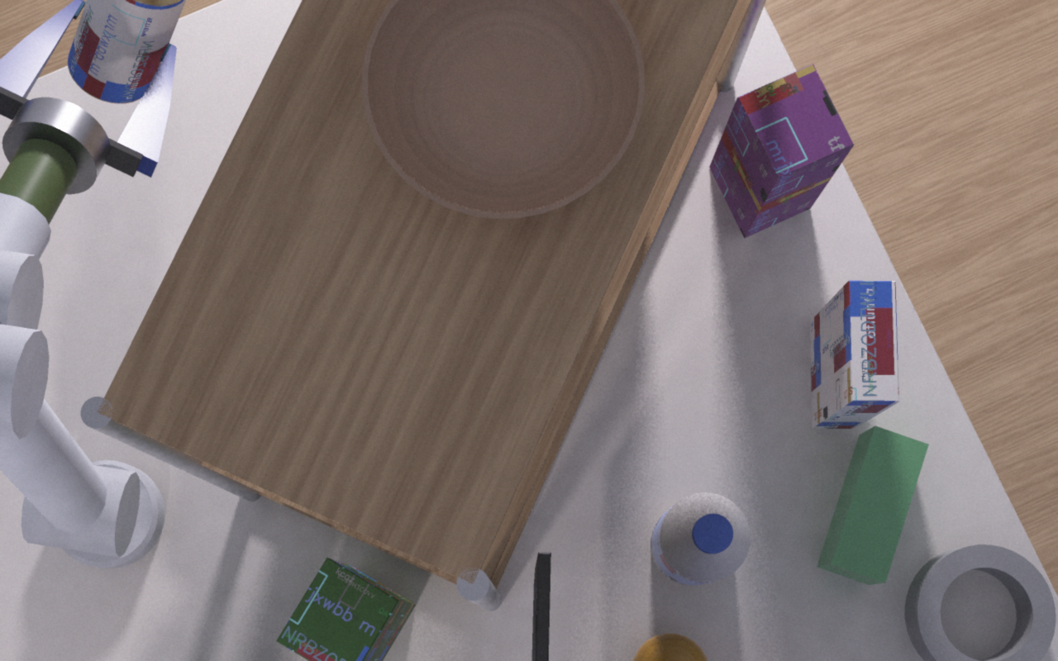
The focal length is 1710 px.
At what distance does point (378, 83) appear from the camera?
36.72 inches

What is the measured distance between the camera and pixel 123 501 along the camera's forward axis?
1335mm

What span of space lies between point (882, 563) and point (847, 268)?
0.27m

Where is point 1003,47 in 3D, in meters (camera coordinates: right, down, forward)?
(0.694, -0.414, 2.506)

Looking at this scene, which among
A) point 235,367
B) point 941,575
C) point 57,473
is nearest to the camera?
point 235,367

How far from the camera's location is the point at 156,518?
142.8cm

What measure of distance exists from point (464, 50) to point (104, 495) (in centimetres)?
54.2

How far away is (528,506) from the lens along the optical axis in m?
1.45

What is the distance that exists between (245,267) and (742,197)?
1.984ft

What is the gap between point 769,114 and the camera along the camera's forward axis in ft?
4.30

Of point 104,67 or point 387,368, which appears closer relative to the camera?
point 387,368

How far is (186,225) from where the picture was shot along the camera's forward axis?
1504 mm

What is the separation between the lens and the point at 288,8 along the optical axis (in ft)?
5.05

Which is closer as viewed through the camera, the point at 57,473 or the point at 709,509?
the point at 57,473

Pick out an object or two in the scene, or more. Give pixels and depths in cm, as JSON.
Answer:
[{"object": "box", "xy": [855, 355], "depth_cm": 130.3}]

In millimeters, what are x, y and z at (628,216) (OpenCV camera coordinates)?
(55, -63, 949)

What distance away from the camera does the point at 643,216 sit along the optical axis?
122.1 centimetres

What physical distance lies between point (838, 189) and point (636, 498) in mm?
327
